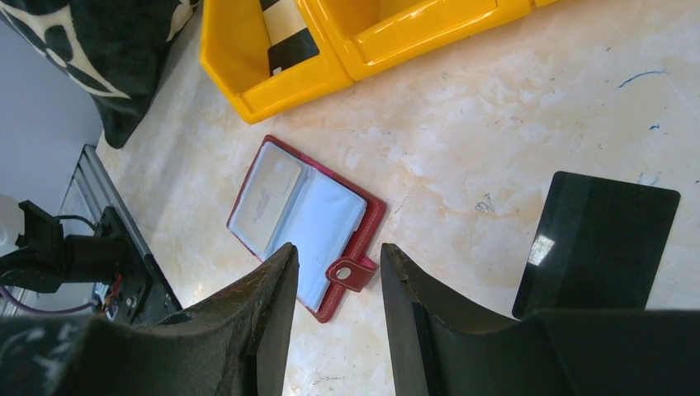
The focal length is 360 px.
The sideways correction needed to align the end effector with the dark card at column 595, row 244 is 12.9 cm to the right.
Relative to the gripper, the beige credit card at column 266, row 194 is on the left.
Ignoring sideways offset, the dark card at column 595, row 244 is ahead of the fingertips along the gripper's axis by 1.8 cm.
